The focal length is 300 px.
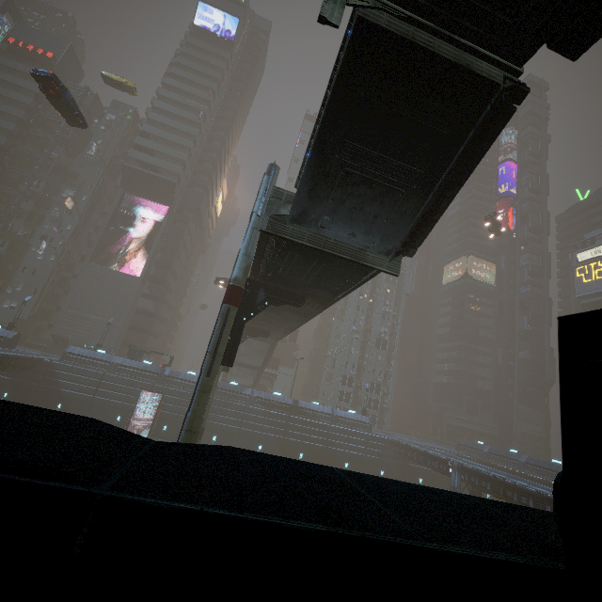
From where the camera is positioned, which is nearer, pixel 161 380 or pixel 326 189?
pixel 326 189

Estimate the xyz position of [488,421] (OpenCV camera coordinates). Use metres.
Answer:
(39.63, 25.52, 63.56)

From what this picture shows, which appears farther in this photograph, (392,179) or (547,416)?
(547,416)

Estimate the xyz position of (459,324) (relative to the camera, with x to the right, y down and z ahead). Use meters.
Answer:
(37.42, 5.44, 71.06)

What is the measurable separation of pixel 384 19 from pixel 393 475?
48793 millimetres

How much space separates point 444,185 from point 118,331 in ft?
172

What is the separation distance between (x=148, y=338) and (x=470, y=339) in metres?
67.9

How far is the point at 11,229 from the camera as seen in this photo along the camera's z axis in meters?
49.9

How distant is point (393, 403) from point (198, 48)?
3682 inches

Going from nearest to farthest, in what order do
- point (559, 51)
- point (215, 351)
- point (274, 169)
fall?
point (559, 51)
point (215, 351)
point (274, 169)

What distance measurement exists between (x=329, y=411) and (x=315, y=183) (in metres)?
38.8

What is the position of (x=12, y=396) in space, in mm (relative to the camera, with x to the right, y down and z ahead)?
(-33015, 10933, 34469)

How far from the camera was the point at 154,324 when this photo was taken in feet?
174

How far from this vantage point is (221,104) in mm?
67250

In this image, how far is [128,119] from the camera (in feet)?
195

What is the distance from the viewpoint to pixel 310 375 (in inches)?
2913

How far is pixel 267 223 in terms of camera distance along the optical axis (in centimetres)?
1083

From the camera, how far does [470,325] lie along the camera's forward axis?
231 ft

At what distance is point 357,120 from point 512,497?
31.6 metres

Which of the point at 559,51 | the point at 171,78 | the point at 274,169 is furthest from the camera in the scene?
the point at 171,78

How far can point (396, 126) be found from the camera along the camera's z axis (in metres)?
8.78

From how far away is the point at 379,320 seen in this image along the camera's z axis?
6381 centimetres

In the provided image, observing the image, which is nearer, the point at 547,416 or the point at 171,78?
the point at 171,78
